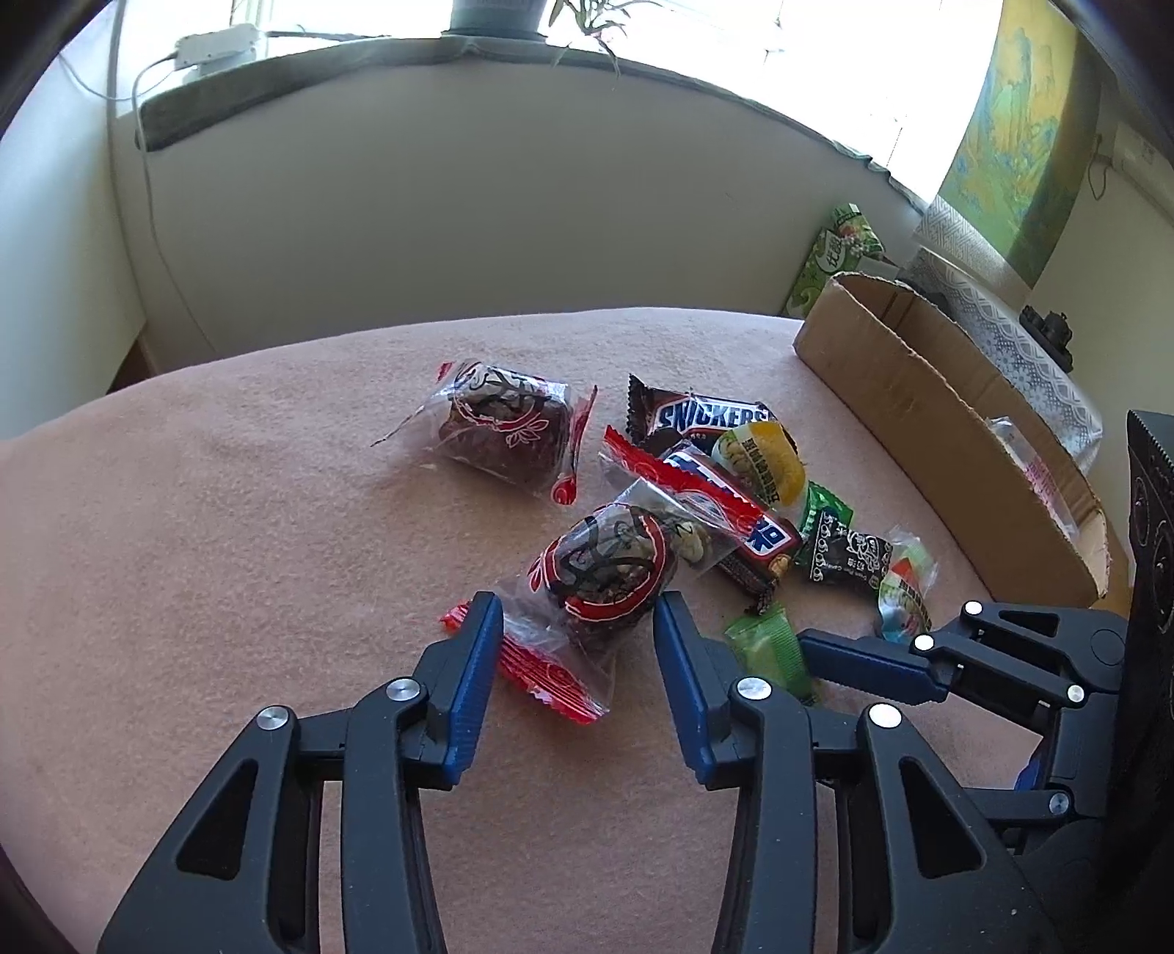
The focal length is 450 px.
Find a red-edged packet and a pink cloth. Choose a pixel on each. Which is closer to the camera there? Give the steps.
Red-edged packet: pixel (515, 425), depth ≈ 14.4 cm
Pink cloth: pixel (213, 551), depth ≈ 11.9 cm
Comparison: 11.9 < 14.4
Closer: pink cloth
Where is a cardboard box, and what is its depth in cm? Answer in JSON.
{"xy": [894, 359], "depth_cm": 19.3}
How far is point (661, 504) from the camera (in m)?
0.12
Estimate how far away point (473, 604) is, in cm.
10.9
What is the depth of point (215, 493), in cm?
13.2
